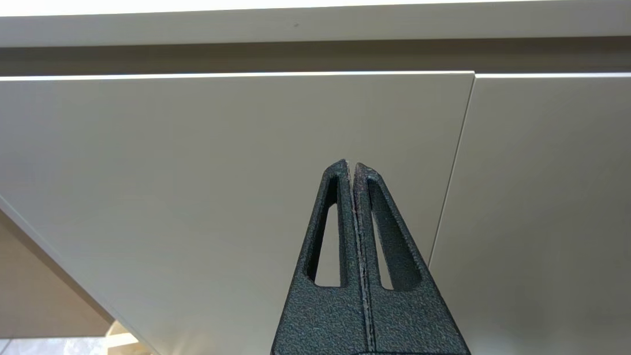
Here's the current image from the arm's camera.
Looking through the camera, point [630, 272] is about 16.8 inches away.
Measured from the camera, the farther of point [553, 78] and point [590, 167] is point [590, 167].
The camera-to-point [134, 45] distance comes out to 12.3 inches.
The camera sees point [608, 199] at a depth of 13.8 inches.
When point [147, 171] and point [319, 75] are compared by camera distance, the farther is point [147, 171].
